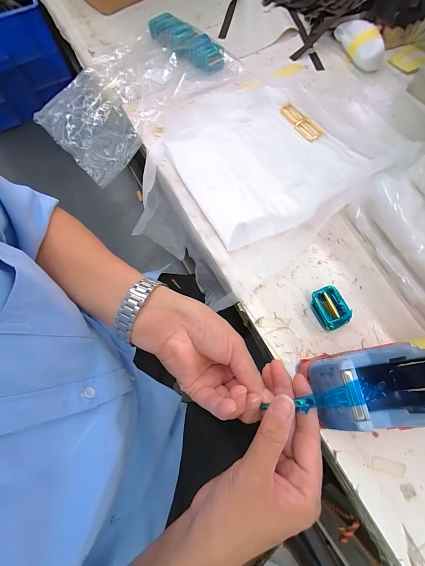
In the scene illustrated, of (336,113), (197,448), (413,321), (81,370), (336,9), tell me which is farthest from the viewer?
(336,9)

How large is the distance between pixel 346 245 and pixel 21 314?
15.14 inches

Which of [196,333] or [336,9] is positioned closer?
[196,333]

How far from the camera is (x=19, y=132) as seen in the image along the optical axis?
5.505 feet

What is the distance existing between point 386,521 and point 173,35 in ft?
2.653

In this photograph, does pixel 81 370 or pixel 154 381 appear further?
pixel 154 381

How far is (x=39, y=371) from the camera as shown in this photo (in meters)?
0.204

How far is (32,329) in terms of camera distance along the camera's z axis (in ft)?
0.652

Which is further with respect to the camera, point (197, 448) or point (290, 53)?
point (290, 53)

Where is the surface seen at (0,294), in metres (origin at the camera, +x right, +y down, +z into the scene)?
(-0.145, 0.008, 0.179)

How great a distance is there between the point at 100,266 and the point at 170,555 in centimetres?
26.1

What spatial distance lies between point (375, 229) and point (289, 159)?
17.3cm

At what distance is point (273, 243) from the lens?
368 mm

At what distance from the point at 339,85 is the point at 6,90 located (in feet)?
6.018

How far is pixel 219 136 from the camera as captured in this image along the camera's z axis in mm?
438

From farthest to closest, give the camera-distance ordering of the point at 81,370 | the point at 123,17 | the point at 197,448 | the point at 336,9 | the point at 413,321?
the point at 123,17, the point at 336,9, the point at 197,448, the point at 413,321, the point at 81,370

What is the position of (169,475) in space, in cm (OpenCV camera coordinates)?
(-5.9, 26.4, 36.0)

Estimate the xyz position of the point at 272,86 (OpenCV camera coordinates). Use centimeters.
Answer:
(10.6, -34.9, 46.4)

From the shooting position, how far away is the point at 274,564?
544mm

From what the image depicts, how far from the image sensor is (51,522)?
7.58 inches

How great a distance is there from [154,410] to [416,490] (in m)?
0.310

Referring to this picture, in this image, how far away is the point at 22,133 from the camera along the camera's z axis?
1.680 m

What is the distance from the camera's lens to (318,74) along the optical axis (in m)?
0.506
